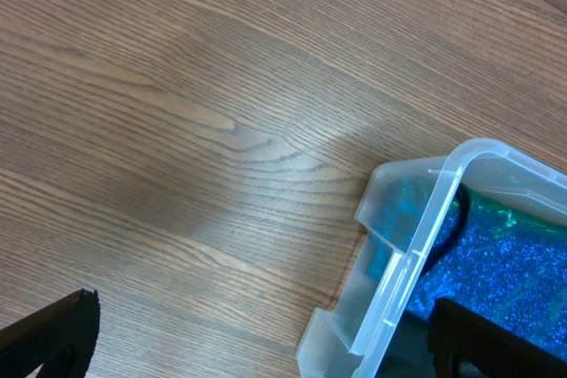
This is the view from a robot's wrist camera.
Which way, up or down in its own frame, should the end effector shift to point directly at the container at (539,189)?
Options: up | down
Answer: down
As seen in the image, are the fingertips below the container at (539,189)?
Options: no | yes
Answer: yes
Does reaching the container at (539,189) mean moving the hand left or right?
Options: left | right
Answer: right
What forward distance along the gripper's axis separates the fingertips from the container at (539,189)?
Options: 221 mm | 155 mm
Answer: 155 mm
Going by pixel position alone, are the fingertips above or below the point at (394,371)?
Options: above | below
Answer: above
